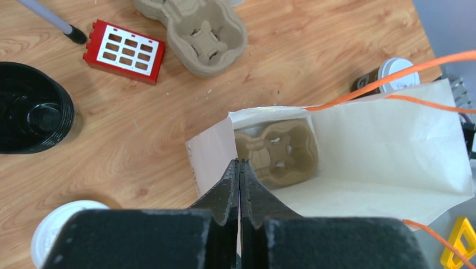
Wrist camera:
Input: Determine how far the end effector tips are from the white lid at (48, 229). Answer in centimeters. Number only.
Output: 30.1
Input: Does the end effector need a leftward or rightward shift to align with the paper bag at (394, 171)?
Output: right
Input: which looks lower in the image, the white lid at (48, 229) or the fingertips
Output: the white lid at (48, 229)
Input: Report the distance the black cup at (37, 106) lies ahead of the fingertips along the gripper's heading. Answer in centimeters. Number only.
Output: 14.0
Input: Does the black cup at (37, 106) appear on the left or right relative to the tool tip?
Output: left
